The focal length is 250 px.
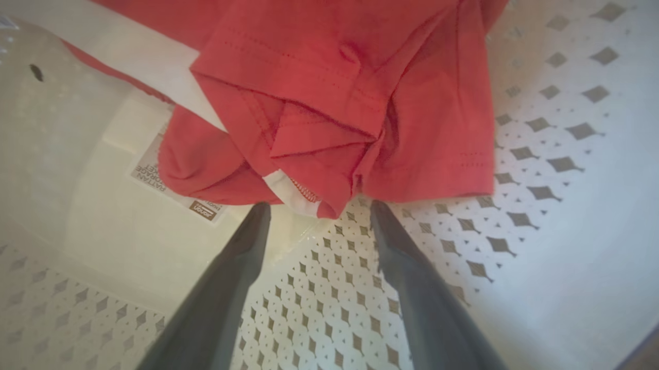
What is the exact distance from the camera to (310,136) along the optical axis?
117mm

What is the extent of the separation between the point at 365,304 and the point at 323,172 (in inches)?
2.73

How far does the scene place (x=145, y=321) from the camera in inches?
6.31

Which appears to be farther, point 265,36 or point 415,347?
point 265,36

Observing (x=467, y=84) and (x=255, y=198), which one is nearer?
(x=467, y=84)

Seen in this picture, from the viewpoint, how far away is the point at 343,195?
0.435 ft

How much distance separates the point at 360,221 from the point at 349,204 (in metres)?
0.016

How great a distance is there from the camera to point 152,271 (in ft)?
0.550

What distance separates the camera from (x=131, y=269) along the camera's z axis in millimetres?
163

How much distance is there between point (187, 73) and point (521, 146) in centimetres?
14.5

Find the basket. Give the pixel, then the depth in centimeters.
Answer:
[541,154], 9.6 centimeters

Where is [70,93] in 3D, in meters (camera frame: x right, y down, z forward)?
(-0.135, -0.044, 0.126)

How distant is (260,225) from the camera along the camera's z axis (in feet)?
0.304

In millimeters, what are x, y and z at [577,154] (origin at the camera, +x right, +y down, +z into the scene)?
(88, -8, 85)

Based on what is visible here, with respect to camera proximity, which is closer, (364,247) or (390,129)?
(390,129)

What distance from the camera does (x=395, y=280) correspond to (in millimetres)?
81

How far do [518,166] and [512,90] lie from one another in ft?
0.111

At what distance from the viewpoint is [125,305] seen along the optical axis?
159mm
